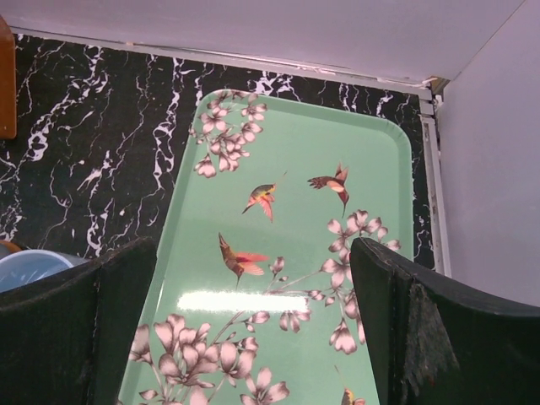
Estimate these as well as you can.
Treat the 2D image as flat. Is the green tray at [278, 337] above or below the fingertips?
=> In the 2D image, the green tray at [278, 337] is below the fingertips.
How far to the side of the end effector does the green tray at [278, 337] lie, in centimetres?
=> Around 1.8 cm right.
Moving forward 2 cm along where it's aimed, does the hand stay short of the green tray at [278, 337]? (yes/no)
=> Yes.
